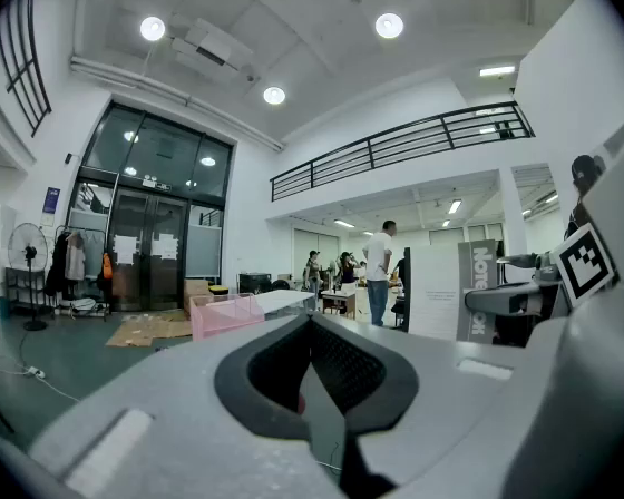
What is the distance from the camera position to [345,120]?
3293 millimetres

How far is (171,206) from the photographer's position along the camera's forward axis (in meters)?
2.83

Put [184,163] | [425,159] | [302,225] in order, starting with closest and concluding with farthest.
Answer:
[425,159], [184,163], [302,225]

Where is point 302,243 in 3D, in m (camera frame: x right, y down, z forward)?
(-0.327, -0.209, 5.767)

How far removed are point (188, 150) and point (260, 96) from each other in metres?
2.12

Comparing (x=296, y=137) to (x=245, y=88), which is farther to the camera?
(x=296, y=137)

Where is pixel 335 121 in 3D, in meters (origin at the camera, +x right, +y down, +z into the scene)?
(0.617, -3.146, 3.472)

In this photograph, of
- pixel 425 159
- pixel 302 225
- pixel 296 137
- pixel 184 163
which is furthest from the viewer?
pixel 302 225

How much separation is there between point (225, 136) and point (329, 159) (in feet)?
9.20

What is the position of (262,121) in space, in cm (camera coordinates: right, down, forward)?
(-131.6, -339.1, 364.6)

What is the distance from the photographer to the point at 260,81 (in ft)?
8.16

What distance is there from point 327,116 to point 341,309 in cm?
458.3

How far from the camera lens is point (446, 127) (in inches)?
77.83

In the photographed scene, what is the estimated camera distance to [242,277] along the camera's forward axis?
3.52m

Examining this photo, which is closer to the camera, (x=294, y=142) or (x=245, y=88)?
(x=245, y=88)

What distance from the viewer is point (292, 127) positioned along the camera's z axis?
393.9 centimetres

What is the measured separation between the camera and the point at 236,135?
3.72 meters

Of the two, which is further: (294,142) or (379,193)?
(294,142)

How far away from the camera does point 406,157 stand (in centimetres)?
249.7

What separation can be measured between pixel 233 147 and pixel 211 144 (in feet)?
2.05

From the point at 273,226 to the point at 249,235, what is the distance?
0.87 metres

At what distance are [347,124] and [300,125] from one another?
1.38 metres

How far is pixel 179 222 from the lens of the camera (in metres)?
3.00
